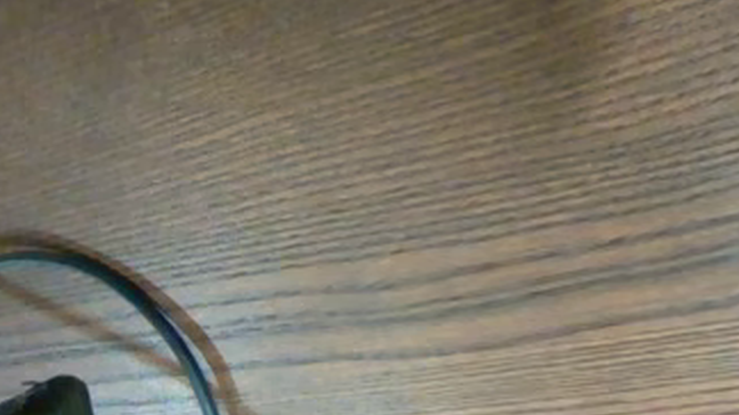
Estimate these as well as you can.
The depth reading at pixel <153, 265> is 216 mm.
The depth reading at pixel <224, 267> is 206 mm.
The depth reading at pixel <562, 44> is 145 mm.
